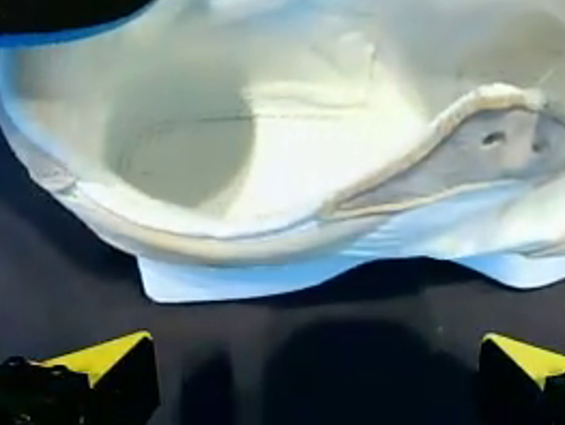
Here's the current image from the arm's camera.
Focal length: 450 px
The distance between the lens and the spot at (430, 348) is 170 mm.
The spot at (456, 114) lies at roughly 72 mm from the camera.
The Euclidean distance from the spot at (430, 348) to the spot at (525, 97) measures 125 mm.
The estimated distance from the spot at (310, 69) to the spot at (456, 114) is 89 mm.
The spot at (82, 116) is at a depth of 108 mm.
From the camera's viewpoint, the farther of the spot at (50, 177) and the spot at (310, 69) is the spot at (310, 69).
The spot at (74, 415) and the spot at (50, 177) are 60 mm apart.
